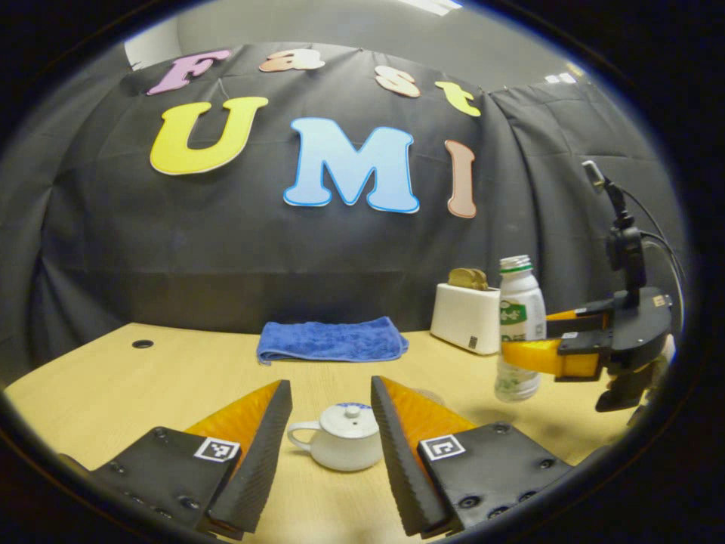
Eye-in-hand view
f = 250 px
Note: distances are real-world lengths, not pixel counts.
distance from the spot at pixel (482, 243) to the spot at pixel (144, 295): 108.8 cm.
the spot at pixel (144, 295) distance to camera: 46.5 cm.
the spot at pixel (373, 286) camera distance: 66.5 cm.
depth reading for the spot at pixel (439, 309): 65.2 cm.
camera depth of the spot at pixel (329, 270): 62.3 cm.
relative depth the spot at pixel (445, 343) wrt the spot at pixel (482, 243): -14.0 cm.
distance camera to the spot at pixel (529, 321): 22.5 cm.
